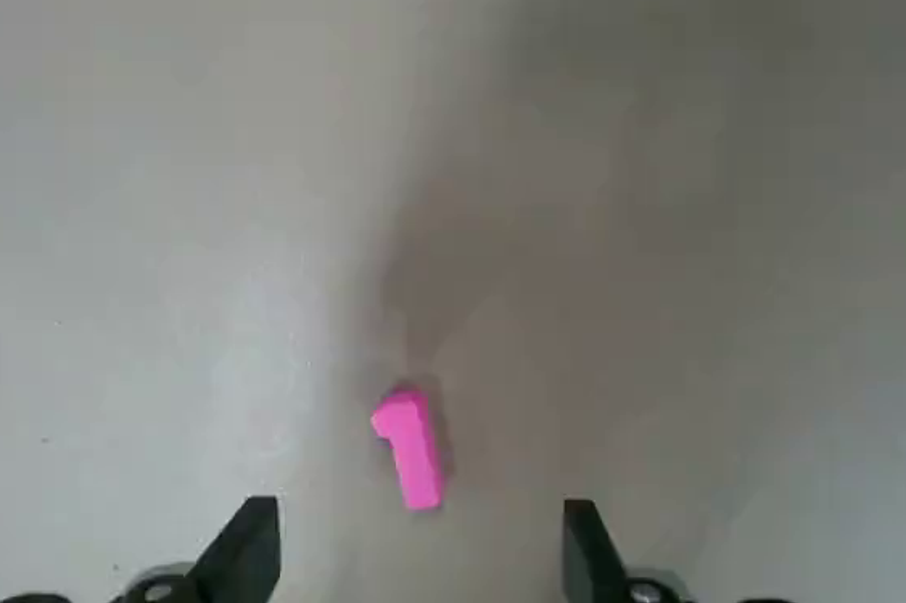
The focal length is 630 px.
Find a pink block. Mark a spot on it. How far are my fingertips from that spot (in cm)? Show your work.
Where the fingertips would meet: pixel (423, 518), depth ≈ 15.6 cm
Pink block: pixel (401, 420), depth ≈ 19.9 cm
Forward = object depth − fingertip depth = 19.9 − 15.6 = 4.3 cm
Right of the fingertips ≈ -0.9 cm
Down from the fingertips ≈ -1.7 cm
Total distance = √(forward² + right² + down²) = √(4.3² + (-0.9)² + (-1.7)²) = 4.7 cm
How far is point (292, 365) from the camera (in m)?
0.211
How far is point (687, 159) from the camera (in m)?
0.188
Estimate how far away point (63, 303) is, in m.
0.213
